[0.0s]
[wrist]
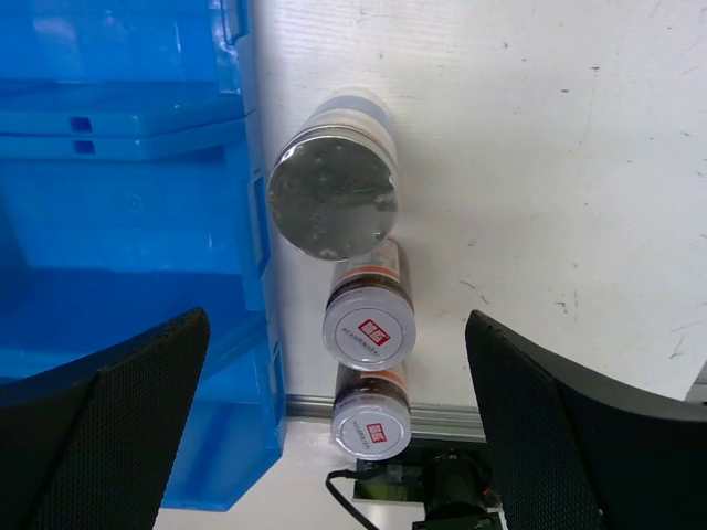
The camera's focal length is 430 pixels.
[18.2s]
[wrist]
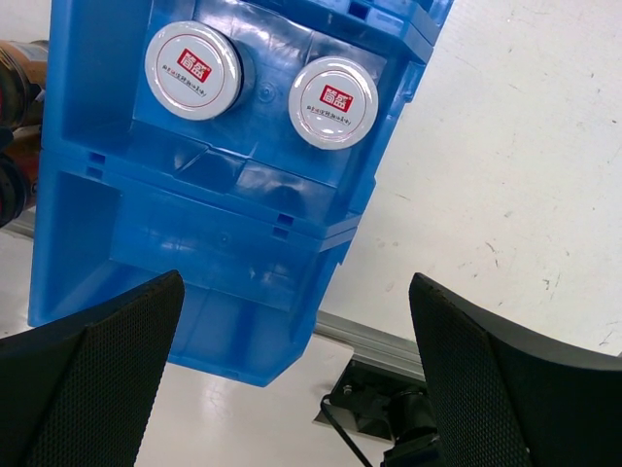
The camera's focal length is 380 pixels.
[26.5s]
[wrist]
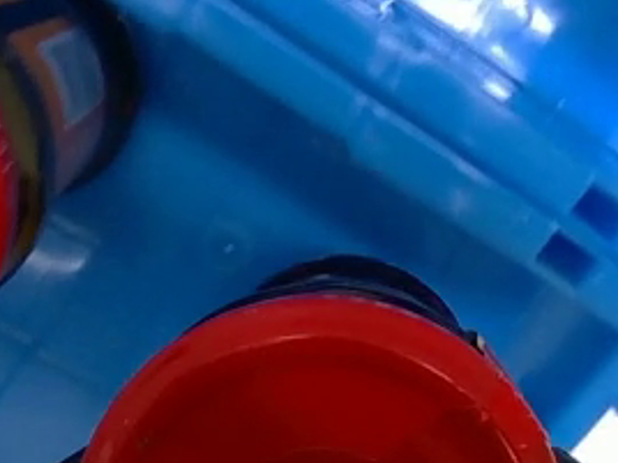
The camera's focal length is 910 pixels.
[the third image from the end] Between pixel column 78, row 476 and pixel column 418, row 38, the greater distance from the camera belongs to pixel column 418, row 38.
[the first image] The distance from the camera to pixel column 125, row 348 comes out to 11 centimeters.
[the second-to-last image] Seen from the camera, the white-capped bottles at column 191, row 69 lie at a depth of 25 centimeters.
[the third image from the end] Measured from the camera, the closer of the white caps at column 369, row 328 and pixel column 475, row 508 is the white caps at column 369, row 328.
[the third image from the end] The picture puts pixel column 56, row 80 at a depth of 30 centimeters.
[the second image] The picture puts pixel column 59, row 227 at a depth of 29 centimeters.
